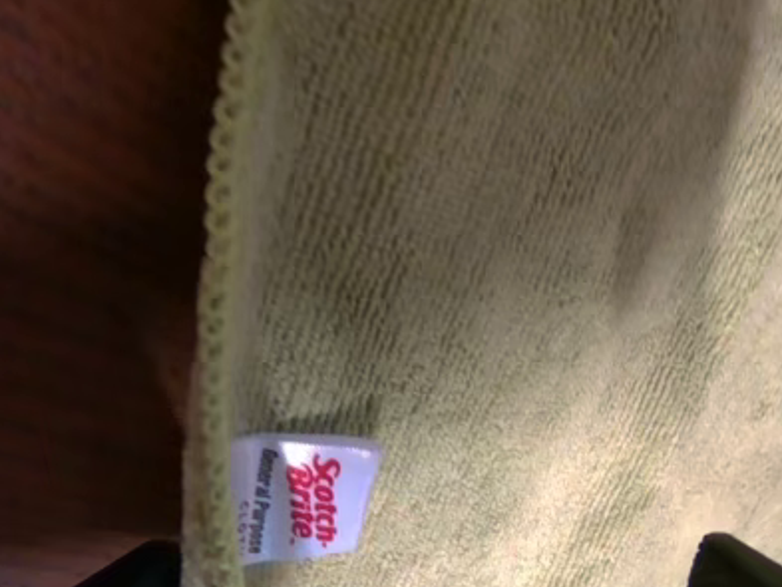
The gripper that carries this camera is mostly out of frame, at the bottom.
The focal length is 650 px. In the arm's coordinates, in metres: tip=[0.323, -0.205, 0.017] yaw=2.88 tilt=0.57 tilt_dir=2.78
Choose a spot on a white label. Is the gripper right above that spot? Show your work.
White label: at (305, 476)
Going straight down, the gripper lands at: (366, 497)
Error right in the picture ≈ -0.010 m
Error up in the picture ≈ 0.008 m
Picture right, in the arm's axes = (cos(yaw), sin(yaw)) = (cos(2.88), sin(2.88)) = (-0.966, 0.259)
Picture up, in the arm's axes = (-sin(yaw), cos(yaw)) = (-0.259, -0.966)
Move = error right × picture right + error up × picture up = -0.010 × (-0.966, 0.259) + 0.008 × (-0.259, -0.966) = (0.008, -0.010) m
Goal = tip + move = (0.323, -0.205) + (0.008, -0.010) = (0.331, -0.215) m
Distance to move = √(0.008² + (-0.010)²) = 0.013 m
Lined up (within 0.02 m)? 0.013 < 0.02, so yes
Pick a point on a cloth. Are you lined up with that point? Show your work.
Cloth: at (623, 221)
Going straight down, the gripper lands at: (366, 497)
Error right in the picture ≈ 0.062 m
Error up in the picture ≈ 0.035 m
Picture right, in the arm's axes = (cos(yaw), sin(yaw)) = (cos(2.88), sin(2.88)) = (-0.966, 0.259)
Picture up, in the arm's axes = (-sin(yaw), cos(yaw)) = (-0.259, -0.966)
Move = error right × picture right + error up × picture up = 0.062 × (-0.966, 0.259) + 0.035 × (-0.259, -0.966) = (-0.069, -0.018) m
Goal = tip + move = (0.323, -0.205) + (-0.069, -0.018) = (0.254, -0.223) m
Distance to move = √((-0.069)² + (-0.018)²) = 0.071 m
Lined up (within 0.02 m)? 0.071 ≥ 0.02, so no
